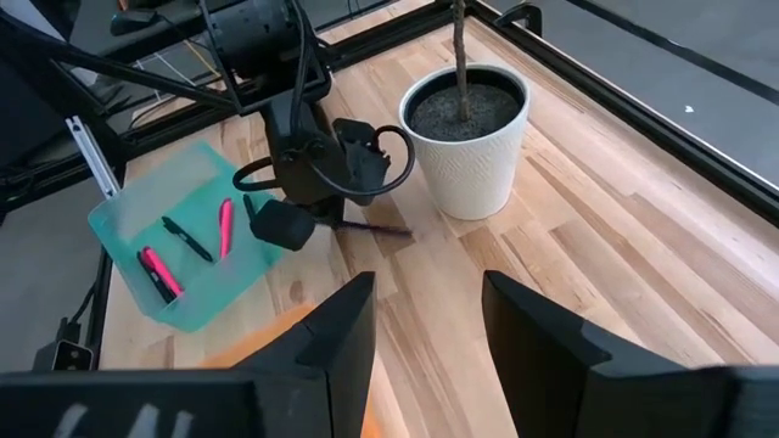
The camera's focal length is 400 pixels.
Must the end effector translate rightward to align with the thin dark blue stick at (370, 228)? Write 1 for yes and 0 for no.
0
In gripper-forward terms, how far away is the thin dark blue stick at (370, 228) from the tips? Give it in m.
0.37
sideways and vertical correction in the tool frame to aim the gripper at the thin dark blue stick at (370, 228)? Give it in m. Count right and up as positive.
-0.04, -0.13
